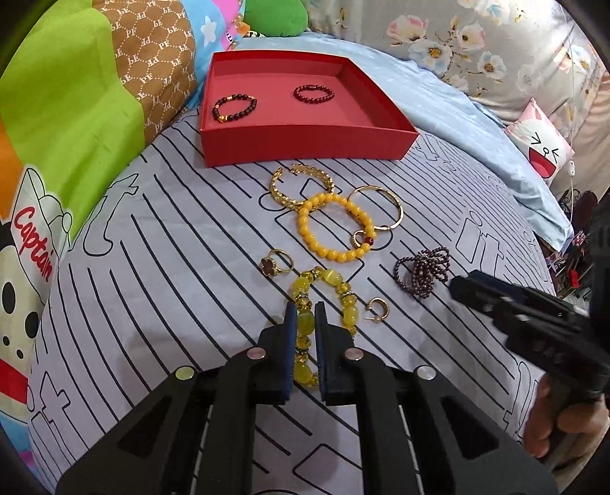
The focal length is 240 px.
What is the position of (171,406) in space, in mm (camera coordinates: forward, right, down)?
(48, -38, 45)

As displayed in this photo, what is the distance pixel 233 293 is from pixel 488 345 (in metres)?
0.231

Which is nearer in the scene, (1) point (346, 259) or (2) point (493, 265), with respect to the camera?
(1) point (346, 259)

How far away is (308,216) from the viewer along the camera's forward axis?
0.195 m

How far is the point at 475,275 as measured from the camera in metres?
0.160

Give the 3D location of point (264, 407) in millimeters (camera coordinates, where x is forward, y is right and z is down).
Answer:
(113, -24, 93)

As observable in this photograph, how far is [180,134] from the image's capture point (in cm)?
22.9

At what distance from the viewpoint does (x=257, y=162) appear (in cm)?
22.5

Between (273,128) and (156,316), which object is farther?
(273,128)

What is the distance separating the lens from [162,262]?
0.480 feet

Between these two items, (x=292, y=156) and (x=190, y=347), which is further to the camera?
(x=292, y=156)

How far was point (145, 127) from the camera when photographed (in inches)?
7.92

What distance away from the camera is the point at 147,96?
0.597 ft

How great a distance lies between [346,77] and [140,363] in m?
0.480

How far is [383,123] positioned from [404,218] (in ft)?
0.530

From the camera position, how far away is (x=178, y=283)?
14.2 centimetres

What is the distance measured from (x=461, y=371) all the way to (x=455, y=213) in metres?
0.192
